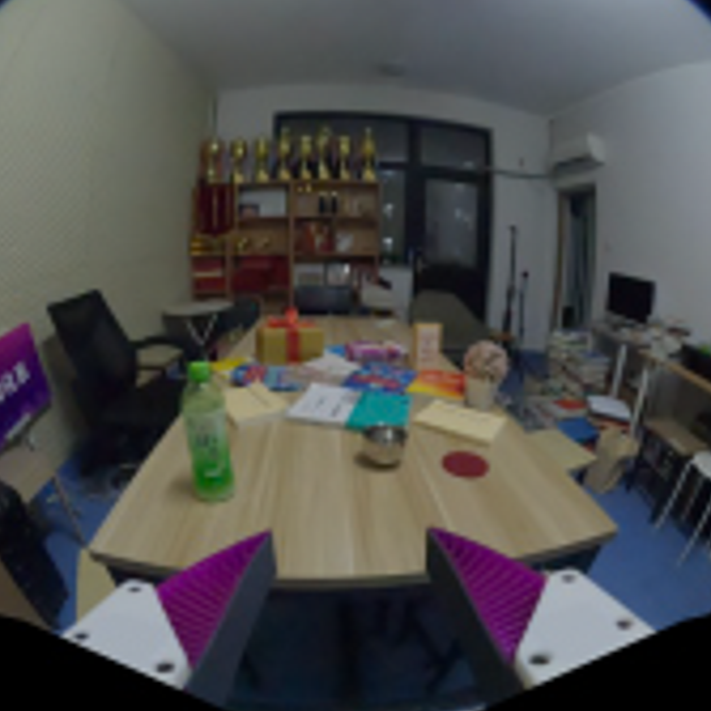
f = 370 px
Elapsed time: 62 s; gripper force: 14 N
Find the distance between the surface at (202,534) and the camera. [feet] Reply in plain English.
Looking through the camera, the surface at (202,534) is about 1.5 feet away.
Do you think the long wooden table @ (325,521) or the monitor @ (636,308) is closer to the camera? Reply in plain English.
In the comparison between the long wooden table @ (325,521) and the monitor @ (636,308), the closer to the camera is the long wooden table.
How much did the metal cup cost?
Can't tell from the photo.
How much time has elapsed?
62 s
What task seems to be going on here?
A two-jawed gripper seems about to handle items on the table, perhaps placing the metal cup on the red disc, though nothing is held yet.
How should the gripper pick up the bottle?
Grip it gently around the middle and keep it upright so the soft plastic isn't crushed.
